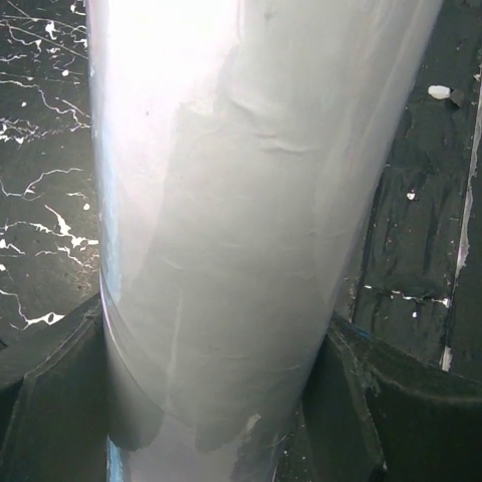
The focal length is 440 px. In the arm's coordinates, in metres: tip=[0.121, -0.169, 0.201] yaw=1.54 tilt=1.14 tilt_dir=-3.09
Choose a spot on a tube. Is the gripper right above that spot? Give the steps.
Tube: pixel (248, 89)
Where the gripper would land: (206, 296)
Gap right in the picture ≈ 0.021 m
Gap up in the picture ≈ 0.019 m
Picture right, in the arm's axes = (cos(yaw), sin(yaw)) = (cos(1.54), sin(1.54)) = (0.031, 1.000)
Picture up, in the arm's axes = (-sin(yaw), cos(yaw)) = (-1.000, 0.031)
Move = gap right · picture right + gap up · picture up = 0.021 · (0.031, 1.000) + 0.019 · (-1.000, 0.031) = (-0.018, 0.022) m
Target = tip + move = (0.121, -0.169) + (-0.018, 0.022) = (0.103, -0.147) m
Length of the move = √((-0.018)² + 0.022²) = 0.028 m
Lined up (within 0.02 m)? 0.028 ≥ 0.02, so no
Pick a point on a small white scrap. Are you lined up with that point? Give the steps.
Small white scrap: pixel (438, 90)
Where the gripper would land: (206, 296)
Gap right in the picture ≈ 0.155 m
Gap up in the picture ≈ 0.189 m
Picture right, in the arm's axes = (cos(yaw), sin(yaw)) = (cos(1.54), sin(1.54)) = (0.031, 1.000)
Picture up, in the arm's axes = (-sin(yaw), cos(yaw)) = (-1.000, 0.031)
Move = gap right · picture right + gap up · picture up = 0.155 · (0.031, 1.000) + 0.189 · (-1.000, 0.031) = (-0.184, 0.161) m
Target = tip + move = (0.121, -0.169) + (-0.184, 0.161) = (-0.063, -0.008) m
Length of the move = √((-0.184)² + 0.161²) = 0.244 m
Lined up (within 0.02 m)? 0.244 ≥ 0.02, so no
